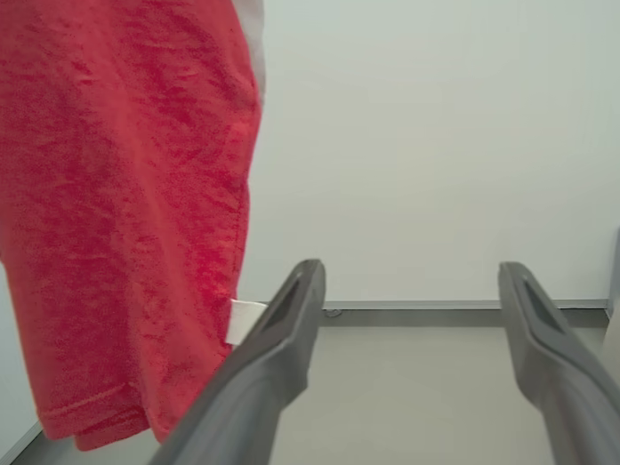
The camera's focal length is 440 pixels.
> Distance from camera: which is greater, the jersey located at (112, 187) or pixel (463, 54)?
pixel (463, 54)
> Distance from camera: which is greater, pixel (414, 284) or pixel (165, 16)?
pixel (414, 284)
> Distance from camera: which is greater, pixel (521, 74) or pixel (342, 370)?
pixel (342, 370)
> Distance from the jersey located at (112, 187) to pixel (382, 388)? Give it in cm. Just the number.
67.1
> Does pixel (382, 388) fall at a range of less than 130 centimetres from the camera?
Yes
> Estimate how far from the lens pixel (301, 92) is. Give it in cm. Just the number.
70.8
